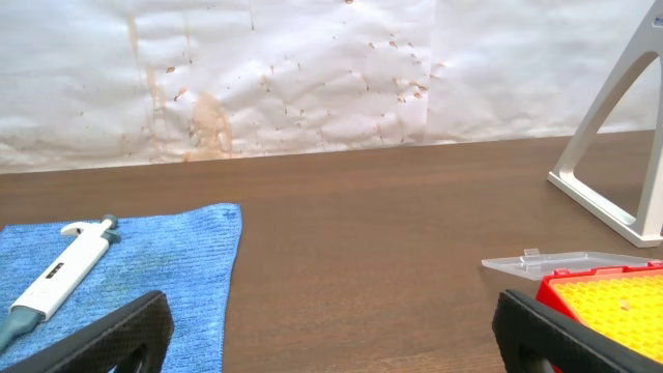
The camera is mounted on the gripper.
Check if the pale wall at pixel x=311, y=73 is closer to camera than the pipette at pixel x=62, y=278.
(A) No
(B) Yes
(A)
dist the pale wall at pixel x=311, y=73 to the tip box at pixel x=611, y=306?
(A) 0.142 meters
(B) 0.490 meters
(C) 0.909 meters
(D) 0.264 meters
(B)
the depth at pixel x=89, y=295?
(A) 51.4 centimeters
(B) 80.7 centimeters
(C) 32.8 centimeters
(C)
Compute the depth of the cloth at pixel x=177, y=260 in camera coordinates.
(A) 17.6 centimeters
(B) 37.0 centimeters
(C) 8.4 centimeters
(B)
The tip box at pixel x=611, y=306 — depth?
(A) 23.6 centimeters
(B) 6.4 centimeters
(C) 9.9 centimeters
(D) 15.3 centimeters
(A)
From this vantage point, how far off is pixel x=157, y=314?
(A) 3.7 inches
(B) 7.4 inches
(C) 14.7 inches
(A)
